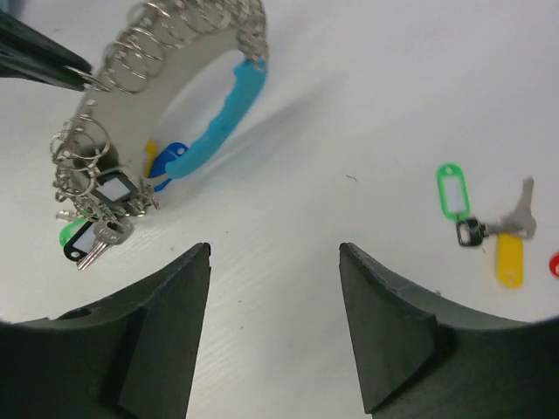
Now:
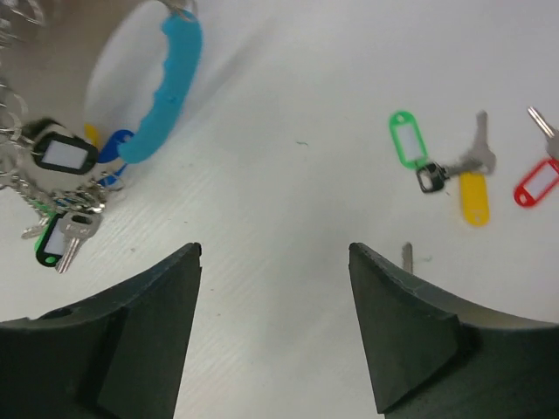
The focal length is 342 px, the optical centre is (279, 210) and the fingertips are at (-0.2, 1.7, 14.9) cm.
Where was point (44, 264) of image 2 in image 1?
[69, 257]
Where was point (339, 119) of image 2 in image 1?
[390, 160]
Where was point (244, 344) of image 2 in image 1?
[260, 358]
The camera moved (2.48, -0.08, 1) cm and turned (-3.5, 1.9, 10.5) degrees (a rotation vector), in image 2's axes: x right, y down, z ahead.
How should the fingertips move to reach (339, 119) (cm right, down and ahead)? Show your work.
Match in image 1: (390, 160)
Lens distortion: small
With the camera's turn undone = (390, 160) rotated by (3.5, -1.9, -10.5) degrees = (366, 121)
Parallax in x = 366 - 339 = 27 px
Pixels from centre = 366 - 279 = 87 px
Depth = (focal length × move right - pixels from centre × move ahead) / parallax = (342 × 2.48 - 87 × 1) / 27 = (848.16 - 87) / 27 = 761.16 / 27 = 28.2 cm
Right of the camera = (x - centre x) × depth / focal length = (339 - 279) × 28.2 / 342 = 4.9 cm
Down from the camera = (y - centre y) × depth / focal length = (119 - 210) × 28.2 / 342 = -7.5 cm
From the fingertips = (right, down, depth) - fingertips = (4.9, -7.5, 28.2) - (-0.2, 1.7, 14.9) = (5.1, -9.2, 13.3) cm
Would closing now pinch that exact spot? no
